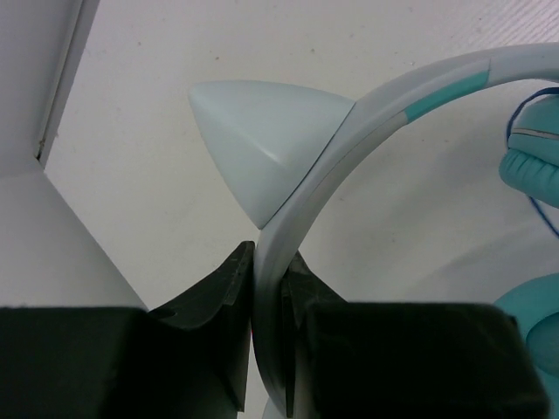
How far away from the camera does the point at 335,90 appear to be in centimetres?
28.4

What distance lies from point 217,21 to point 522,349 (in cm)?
35.5

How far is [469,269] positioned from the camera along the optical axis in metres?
0.28

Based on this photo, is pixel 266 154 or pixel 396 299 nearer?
pixel 266 154

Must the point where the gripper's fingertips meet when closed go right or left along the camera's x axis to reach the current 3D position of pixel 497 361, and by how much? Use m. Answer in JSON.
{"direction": "right", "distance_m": 0.025}

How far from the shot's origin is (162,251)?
46.1cm

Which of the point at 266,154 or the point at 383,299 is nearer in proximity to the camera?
the point at 266,154

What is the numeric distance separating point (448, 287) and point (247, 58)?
0.27 m

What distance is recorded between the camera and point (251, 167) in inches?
3.97

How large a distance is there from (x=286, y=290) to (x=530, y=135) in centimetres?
9.2

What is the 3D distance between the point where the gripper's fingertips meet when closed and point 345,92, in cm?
18.6

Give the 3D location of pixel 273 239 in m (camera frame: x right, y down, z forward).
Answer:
(-0.002, 0.008, 0.102)

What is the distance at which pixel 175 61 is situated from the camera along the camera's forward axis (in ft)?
1.16

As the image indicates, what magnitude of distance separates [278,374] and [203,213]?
310 millimetres

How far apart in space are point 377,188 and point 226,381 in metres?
0.24

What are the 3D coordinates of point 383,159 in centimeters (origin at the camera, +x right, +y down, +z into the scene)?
(8.4, -4.6, 28.3)

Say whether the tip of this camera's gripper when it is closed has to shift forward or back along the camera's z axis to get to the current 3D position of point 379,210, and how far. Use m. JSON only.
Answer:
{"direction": "forward", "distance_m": 0.149}

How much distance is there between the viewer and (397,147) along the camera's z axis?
0.900ft

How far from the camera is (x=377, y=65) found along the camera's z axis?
263 mm

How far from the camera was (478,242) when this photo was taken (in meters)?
0.27

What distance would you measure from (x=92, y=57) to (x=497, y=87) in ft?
1.43

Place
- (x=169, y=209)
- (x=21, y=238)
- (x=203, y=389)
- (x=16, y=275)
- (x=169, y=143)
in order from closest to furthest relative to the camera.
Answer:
(x=203, y=389) < (x=169, y=143) < (x=169, y=209) < (x=16, y=275) < (x=21, y=238)

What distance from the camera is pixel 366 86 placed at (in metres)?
0.27

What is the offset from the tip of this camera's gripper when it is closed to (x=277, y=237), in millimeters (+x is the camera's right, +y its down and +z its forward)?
(4, -9, -47)

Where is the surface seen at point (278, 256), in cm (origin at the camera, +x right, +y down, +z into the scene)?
(-0.1, 1.3, 10.4)

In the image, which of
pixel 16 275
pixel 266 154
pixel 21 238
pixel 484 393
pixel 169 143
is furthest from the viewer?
pixel 21 238

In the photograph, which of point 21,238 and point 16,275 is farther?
point 21,238
